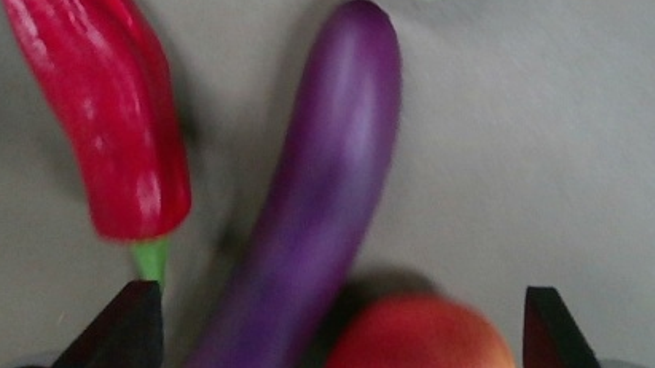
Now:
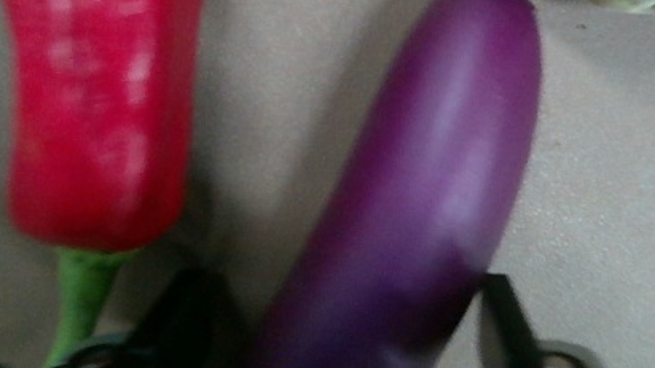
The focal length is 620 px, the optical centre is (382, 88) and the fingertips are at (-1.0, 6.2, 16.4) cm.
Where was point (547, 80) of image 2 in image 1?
[403, 50]
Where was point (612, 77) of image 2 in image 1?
[444, 34]
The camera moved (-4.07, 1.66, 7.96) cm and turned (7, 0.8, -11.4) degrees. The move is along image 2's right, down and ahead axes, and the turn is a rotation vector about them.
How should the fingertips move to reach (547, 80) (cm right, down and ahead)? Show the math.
Same point in image 1: (403, 50)
Lens distortion: small
With the camera's turn undone = (403, 50) rotated by (-7, -0.8, 11.4) degrees = (394, 129)
Parallax in x = 394 - 547 = -153 px
Pixels from centre = 394 - 382 = 12 px
Depth = (focal length * move right - pixels from centre * move ahead) / parallax = (620 * (-4.07) - 12 * 7.96) / (-153) = (-2523.4 - 95.52) / (-153) = -2618.92 / (-153) = 17.1 cm
Right of the camera = (x - centre x) * depth / focal length = (547 - 382) * 17.1 / 620 = 4.6 cm
Down from the camera = (y - centre y) * depth / focal length = (80 - 88) * 17.1 / 620 = -0.2 cm
Offset = (right, down, depth) - fingertips = (4.6, -0.2, 17.1) - (-1.0, 6.2, 16.4) = (5.6, -6.4, 0.7) cm
Is that point where the fingertips would close? no
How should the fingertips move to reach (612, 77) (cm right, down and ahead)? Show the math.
Same point in image 1: (444, 34)
Lens distortion: small
With the camera's turn undone = (444, 34) rotated by (-7, -0.8, 11.4) degrees = (437, 122)
Parallax in x = 437 - 612 = -175 px
Pixels from centre = 437 - 382 = 55 px
Depth = (focal length * move right - pixels from centre * move ahead) / parallax = (620 * (-4.07) - 55 * 7.96) / (-175) = (-2523.4 - 437.8) / (-175) = -2961.2 / (-175) = 16.9 cm
Right of the camera = (x - centre x) * depth / focal length = (612 - 382) * 16.9 / 620 = 6.3 cm
Down from the camera = (y - centre y) * depth / focal length = (77 - 88) * 16.9 / 620 = -0.3 cm
Offset = (right, down, depth) - fingertips = (6.3, -0.3, 16.9) - (-1.0, 6.2, 16.4) = (7.3, -6.5, 0.5) cm
Is that point where the fingertips would close? no
